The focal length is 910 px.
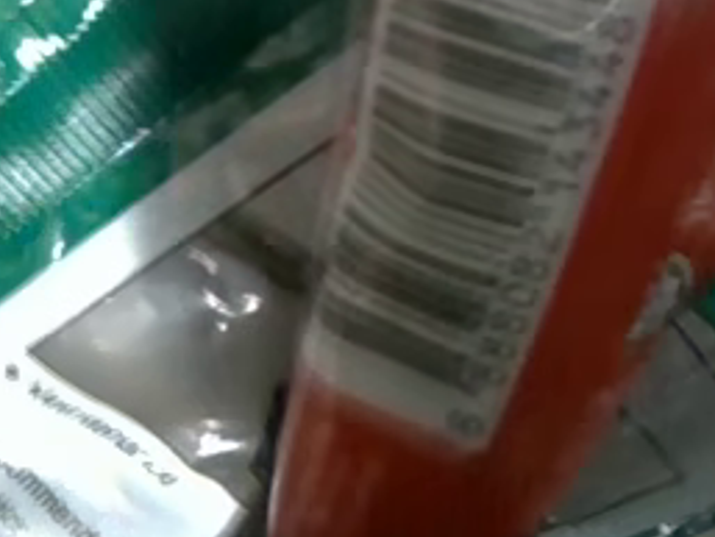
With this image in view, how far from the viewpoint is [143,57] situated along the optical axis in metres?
0.067

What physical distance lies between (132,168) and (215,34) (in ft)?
0.044

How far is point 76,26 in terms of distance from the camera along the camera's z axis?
6.6 cm

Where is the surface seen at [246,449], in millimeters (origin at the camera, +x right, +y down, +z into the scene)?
(-10, 17, 85)

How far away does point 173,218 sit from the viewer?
74mm

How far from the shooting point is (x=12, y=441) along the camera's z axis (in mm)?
88

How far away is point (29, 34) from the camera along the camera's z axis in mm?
67

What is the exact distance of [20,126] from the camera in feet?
0.233

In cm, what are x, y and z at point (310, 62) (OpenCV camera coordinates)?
(-0.3, -1.5, 6.6)

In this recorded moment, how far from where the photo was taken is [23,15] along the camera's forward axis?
0.217 ft

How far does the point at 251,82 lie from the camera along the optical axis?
0.222ft

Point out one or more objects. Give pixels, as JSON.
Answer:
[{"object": "red packet", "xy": [541, 185]}]

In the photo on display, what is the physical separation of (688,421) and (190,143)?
0.052 meters
